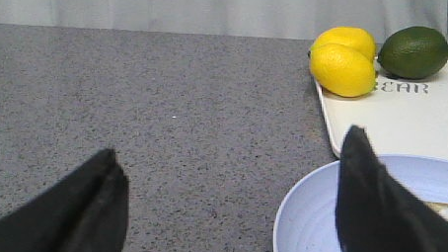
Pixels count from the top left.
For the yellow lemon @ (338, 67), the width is 7.2 centimetres.
